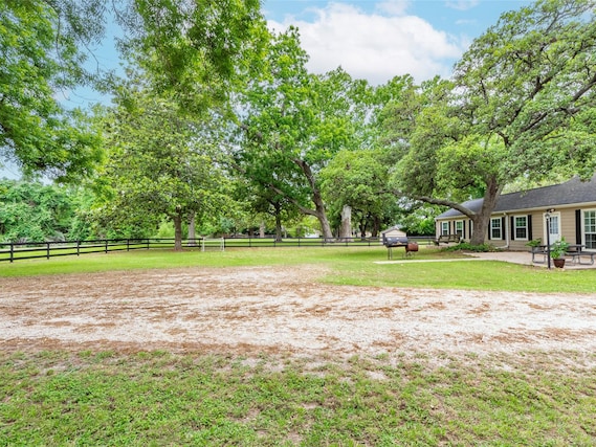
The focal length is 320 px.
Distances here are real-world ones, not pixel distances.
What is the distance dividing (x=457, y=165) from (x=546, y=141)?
3550mm

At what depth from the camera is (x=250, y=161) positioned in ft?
86.9

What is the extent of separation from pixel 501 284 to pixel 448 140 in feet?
31.0

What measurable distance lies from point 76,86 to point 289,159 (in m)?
20.9

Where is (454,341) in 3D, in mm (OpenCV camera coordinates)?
(1842, 1394, 3675)

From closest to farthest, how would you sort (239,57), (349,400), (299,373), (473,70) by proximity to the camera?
1. (349,400)
2. (299,373)
3. (239,57)
4. (473,70)

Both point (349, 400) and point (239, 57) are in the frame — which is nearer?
point (349, 400)

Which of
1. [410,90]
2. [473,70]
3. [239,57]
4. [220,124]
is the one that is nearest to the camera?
[239,57]

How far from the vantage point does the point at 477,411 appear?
7.43 ft

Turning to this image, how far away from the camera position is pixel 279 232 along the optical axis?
3113 centimetres

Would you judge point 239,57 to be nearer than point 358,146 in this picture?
Yes

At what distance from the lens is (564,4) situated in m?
11.9

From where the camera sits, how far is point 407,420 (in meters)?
2.19

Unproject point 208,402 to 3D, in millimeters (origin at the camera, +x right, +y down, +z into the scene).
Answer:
(-683, 1380, 2459)

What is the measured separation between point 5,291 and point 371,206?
21.1m

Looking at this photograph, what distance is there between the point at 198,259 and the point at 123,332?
1102cm

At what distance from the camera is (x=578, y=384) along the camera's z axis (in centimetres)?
262

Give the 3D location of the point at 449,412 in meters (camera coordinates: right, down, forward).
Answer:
(1.11, 1.38, 2.27)

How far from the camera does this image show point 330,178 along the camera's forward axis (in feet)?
59.8

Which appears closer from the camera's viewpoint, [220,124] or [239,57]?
[239,57]

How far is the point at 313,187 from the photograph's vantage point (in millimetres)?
27252

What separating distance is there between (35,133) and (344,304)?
31.0 feet

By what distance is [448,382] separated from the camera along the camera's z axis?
2.71 m
